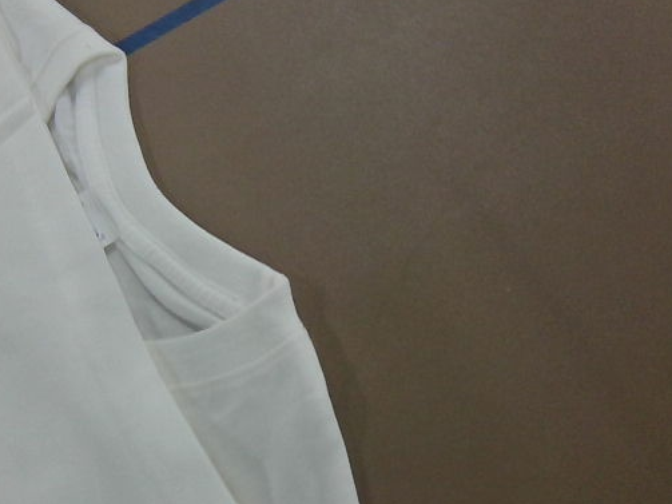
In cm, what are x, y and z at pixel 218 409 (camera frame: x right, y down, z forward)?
(-4.7, 6.3, 24.4)

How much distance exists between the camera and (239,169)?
273 millimetres

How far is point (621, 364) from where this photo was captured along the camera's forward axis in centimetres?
22.3

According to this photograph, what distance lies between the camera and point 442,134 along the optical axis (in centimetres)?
25.9

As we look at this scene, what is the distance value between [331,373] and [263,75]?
139 millimetres

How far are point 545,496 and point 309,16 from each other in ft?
0.731

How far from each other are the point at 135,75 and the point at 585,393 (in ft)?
0.794

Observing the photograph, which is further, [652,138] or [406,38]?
[406,38]

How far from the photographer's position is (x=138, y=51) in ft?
0.990

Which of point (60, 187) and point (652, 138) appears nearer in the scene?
point (652, 138)

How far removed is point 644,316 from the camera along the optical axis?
22.6cm

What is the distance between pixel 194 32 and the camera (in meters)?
0.298

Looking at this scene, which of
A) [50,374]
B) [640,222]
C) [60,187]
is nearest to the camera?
[640,222]

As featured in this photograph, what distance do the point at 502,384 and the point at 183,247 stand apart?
14.2cm

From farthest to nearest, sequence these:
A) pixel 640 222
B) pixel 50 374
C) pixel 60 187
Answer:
pixel 60 187
pixel 50 374
pixel 640 222

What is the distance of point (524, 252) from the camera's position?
0.240m

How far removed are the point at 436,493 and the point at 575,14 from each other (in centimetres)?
20.0

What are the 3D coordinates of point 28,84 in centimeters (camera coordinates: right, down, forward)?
(-15.5, -8.4, 30.7)

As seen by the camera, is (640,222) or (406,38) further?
(406,38)

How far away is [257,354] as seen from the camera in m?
0.246

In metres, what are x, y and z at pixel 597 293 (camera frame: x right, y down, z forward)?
(0.096, 0.015, 0.231)

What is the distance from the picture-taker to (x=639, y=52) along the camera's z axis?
0.253m

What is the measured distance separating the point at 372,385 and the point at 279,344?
0.131 ft
